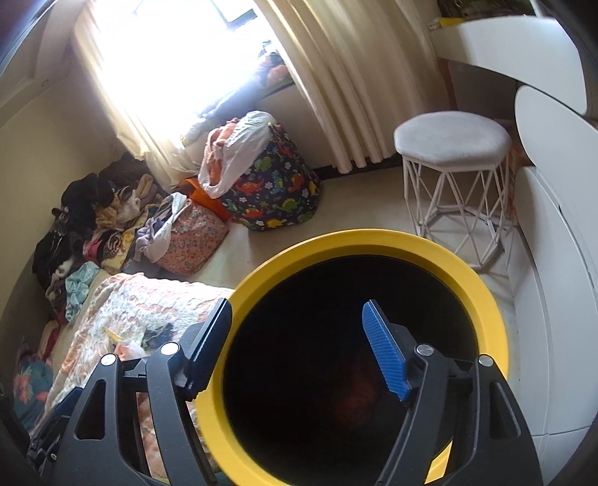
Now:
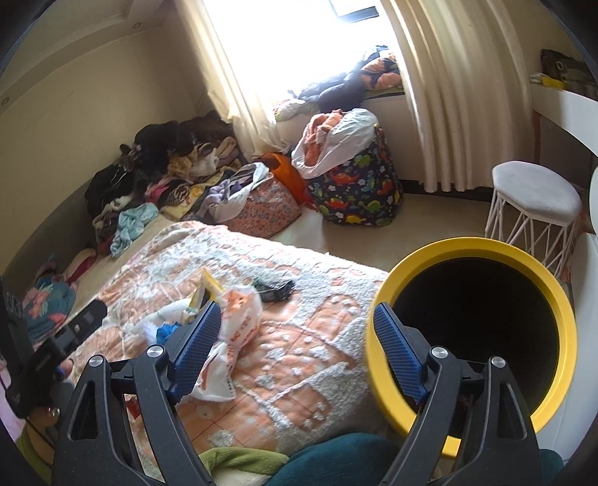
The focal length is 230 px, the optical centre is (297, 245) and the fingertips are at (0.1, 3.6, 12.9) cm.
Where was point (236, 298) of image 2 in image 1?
[121, 352]
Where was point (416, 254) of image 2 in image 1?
[259, 271]
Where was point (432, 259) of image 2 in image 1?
[282, 272]
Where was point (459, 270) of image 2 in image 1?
[330, 272]
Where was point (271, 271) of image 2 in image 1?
[159, 316]
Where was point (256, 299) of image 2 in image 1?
[136, 349]
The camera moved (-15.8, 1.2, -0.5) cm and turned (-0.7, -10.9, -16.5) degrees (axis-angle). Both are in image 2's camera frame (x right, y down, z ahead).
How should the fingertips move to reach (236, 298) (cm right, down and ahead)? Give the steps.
Match in image 1: (121, 352)
Lens distortion: too large to triangulate
Depth ≈ 29.1 cm
Right of the camera ≈ -8.0 cm
Down from the camera ≈ 6.9 cm
Offset = (right, down, depth) - fingertips = (-8.0, 6.9, 29.1) - (0.1, 3.6, 12.9) = (-8.1, 3.3, 16.2) cm
Between the fingers? no
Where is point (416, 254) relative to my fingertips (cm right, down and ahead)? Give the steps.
Match in image 1: (259, 271)
Lens distortion: too large to triangulate
Depth ≈ 26.0 cm
Right of the camera ≈ 14.9 cm
Down from the camera ≈ 1.1 cm
Offset = (right, down, depth) - fingertips = (14.9, 1.1, 26.0) - (0.1, 3.6, 12.9) = (14.8, -2.5, 13.1) cm
Between the fingers? no
